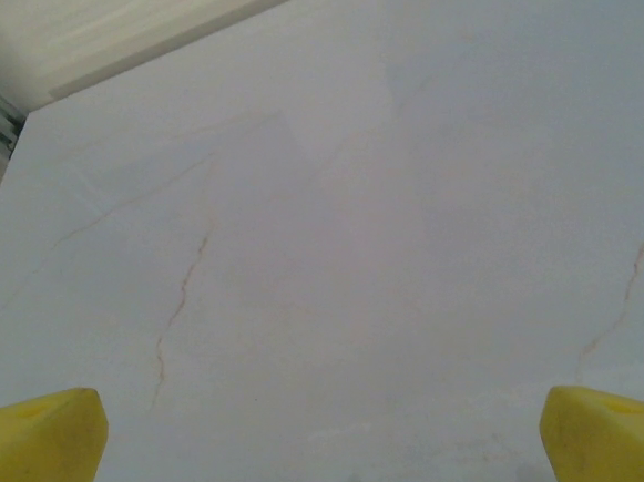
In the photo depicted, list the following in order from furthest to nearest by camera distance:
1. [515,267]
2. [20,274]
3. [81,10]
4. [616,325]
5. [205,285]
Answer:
[81,10] > [20,274] > [205,285] > [515,267] > [616,325]

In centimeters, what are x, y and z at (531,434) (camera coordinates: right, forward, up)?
(7.2, 15.0, -6.7)

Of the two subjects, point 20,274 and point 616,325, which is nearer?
point 616,325

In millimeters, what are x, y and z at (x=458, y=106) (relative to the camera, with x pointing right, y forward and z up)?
(74, 239, 73)

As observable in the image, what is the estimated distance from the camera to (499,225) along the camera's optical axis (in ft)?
0.638

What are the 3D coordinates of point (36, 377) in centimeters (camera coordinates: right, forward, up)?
(-16.0, 23.8, -7.6)

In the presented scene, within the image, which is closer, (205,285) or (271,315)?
(271,315)

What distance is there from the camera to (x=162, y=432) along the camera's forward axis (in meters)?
0.195

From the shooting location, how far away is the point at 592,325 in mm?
161

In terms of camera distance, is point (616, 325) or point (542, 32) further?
point (542, 32)

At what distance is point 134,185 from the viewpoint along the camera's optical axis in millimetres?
300

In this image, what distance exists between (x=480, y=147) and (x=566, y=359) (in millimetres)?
109

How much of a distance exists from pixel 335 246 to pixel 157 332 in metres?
0.104

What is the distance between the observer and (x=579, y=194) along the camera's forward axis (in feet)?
0.622

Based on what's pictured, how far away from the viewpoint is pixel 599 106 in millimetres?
209

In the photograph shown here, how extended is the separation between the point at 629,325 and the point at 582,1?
195 mm

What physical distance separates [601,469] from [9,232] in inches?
14.98

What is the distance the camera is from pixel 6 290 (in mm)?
287

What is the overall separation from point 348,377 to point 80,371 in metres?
0.150

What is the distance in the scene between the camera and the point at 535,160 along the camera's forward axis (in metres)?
0.205

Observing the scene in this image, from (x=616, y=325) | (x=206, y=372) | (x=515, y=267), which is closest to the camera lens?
(x=616, y=325)

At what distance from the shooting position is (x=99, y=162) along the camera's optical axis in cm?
33.0

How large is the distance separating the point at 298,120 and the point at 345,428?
186 millimetres
